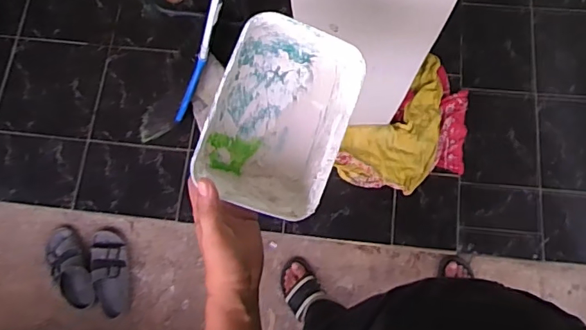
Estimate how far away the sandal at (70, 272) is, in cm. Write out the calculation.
Edges: (59, 226), (81, 308)
Real span ≈ 24.6 cm
Apparent span = √((81 - 59)² + (308 - 226)²) = 85 px
Focal length ≈ 480 px
Distance from the camera = focal length · real span / apparent span = 480 · 24.6 / 85 = 138.9 cm
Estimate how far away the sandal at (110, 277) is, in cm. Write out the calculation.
Edges: (106, 226), (114, 318)
Real span ≈ 26.4 cm
Apparent span = √((114 - 106)² + (318 - 226)²) = 92 px
Distance from the camera = focal length · real span / apparent span = 480 · 26.4 / 92 = 137.7 cm
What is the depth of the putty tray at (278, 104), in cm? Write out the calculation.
Edges: (312, 27), (243, 208)
Real span ≈ 21.5 cm
Apparent span = √((312 - 243)² + (208 - 27)²) = 194 px
Distance from the camera = focal length · real span / apparent span = 480 · 21.5 / 194 = 53.2 cm
